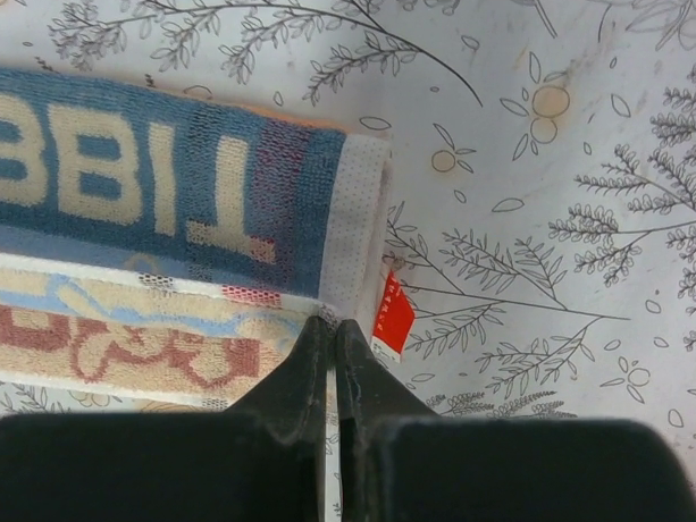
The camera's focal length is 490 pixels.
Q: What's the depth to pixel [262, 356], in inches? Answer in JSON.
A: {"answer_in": 7.5}
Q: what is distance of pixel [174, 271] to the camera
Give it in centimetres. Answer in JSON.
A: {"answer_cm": 18.4}
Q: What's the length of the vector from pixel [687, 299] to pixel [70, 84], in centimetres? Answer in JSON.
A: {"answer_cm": 24.2}
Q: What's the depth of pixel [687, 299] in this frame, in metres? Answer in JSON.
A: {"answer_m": 0.189}
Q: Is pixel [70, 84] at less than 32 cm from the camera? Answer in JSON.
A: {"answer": true}
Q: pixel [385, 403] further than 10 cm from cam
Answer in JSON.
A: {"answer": false}
